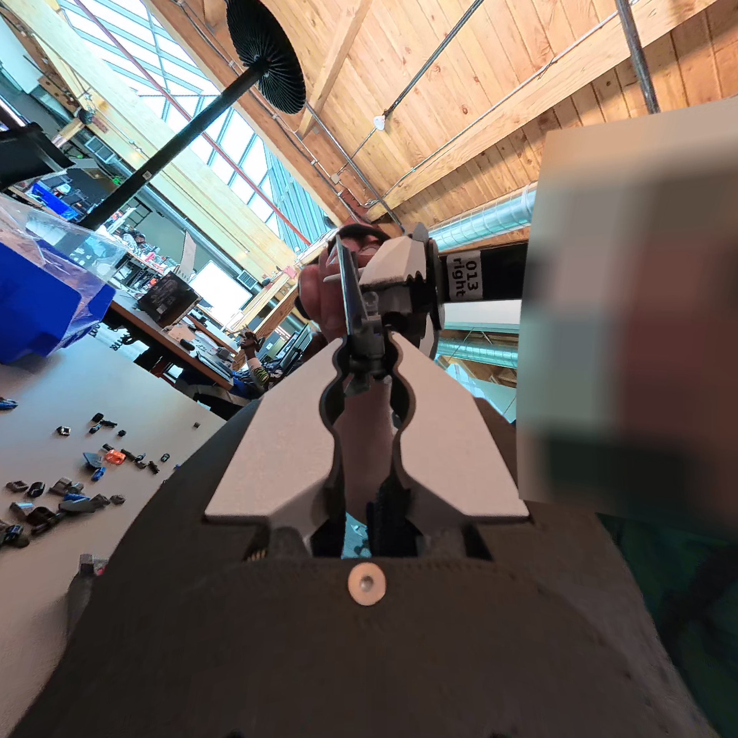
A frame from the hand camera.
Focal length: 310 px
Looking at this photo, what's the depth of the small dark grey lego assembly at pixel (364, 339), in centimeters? 12.3 centimeters
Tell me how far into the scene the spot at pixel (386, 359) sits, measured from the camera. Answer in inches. 5.1 inches
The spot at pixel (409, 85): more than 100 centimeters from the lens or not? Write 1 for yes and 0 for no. 1
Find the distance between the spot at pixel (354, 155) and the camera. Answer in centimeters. 385.7 centimeters
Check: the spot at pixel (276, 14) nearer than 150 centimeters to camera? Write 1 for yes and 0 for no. 0
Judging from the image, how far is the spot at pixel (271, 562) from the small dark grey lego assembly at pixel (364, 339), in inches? 3.3 inches
